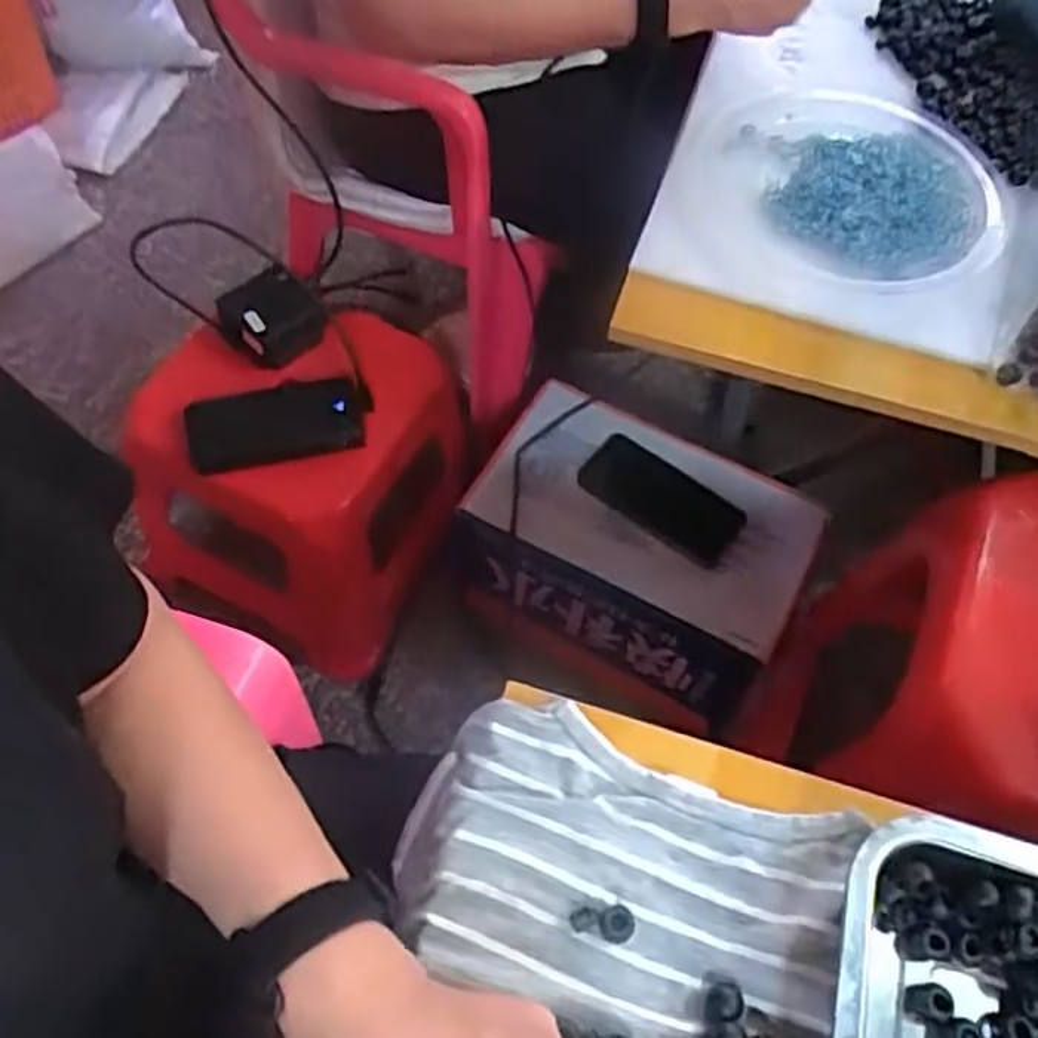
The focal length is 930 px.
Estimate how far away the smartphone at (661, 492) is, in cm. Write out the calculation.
Edge pixels: (591, 454), (732, 543)
Actual span across the view ≈ 17.3 cm
Span in pixels = √((732 − 591)² + (543 − 454)²) = 167 px
Depth = focal length × actual span / span in pixels = 930 × 17.3 / 167 = 96.3 cm
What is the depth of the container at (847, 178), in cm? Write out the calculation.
Edge pixels: (700, 169), (1002, 207)
Actual span across the view ≈ 23.9 cm
Span in pixels = √((1002 − 700)² + (207 − 169)²) = 304 px
Depth = focal length × actual span / span in pixels = 930 × 23.9 / 304 = 73.1 cm
